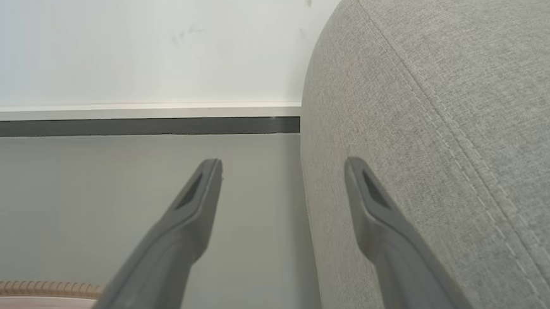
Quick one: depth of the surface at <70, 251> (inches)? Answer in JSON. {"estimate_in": 16.7}
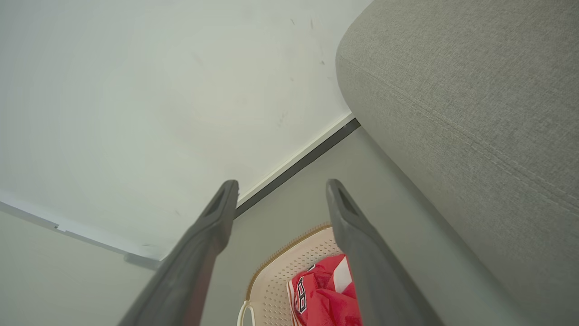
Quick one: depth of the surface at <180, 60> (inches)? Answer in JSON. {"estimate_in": 20.9}
